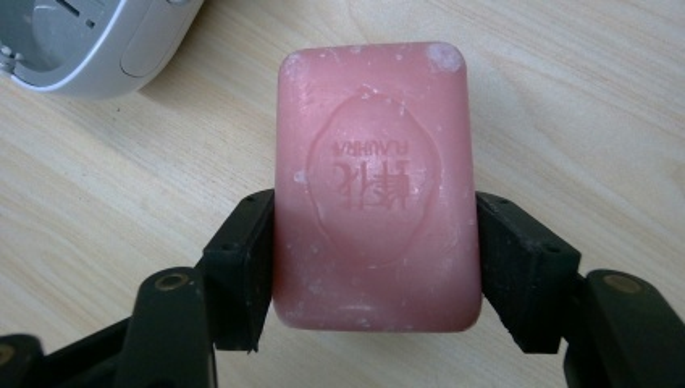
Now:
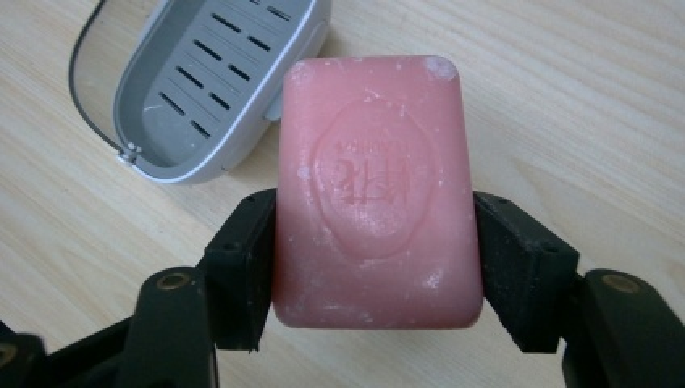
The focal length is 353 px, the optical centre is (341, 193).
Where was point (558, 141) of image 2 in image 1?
[543, 29]
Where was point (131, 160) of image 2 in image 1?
[9, 70]
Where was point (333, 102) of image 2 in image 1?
moved
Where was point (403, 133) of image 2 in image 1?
moved
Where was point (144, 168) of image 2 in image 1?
[23, 77]
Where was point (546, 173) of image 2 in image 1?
[530, 70]
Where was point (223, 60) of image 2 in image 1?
out of view
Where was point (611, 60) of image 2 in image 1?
out of view
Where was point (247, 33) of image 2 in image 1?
out of view
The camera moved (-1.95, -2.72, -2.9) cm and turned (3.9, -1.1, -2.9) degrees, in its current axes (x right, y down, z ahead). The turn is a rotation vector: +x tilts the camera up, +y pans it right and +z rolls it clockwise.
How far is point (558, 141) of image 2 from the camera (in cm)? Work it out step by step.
Same point in image 1: (543, 29)
Lens distortion: small
Corrected for the turn = (543, 29) rotated by (-3.9, 1.1, 2.9) degrees = (554, 66)
Shift in y = 66 − 141 = -75 px
Pixels from centre = 66 − 193 = -127 px
Depth = (focal length × move down − pixels from centre × move ahead) ÷ shift = (353 × (-2.72) − (-127) × (-2.9)) ÷ (-75) = (-960.16 − 368.3) ÷ (-75) = -1328.46 ÷ (-75) = 17.7 cm
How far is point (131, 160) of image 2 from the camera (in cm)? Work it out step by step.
Same point in image 1: (9, 70)
Lens distortion: small
Corrected for the turn = (9, 70) rotated by (-3.9, 1.1, 2.9) degrees = (34, 83)
Shift in x = 34 − 131 = -97 px
Pixels from centre = 34 − 341 = -307 px
Depth = (focal length × move right − pixels from centre × move ahead) ÷ shift = (353 × (-1.95) − (-307) × (-2.9)) ÷ (-97) = (-688.35 − 890.3) ÷ (-97) = -1578.65 ÷ (-97) = 16.3 cm
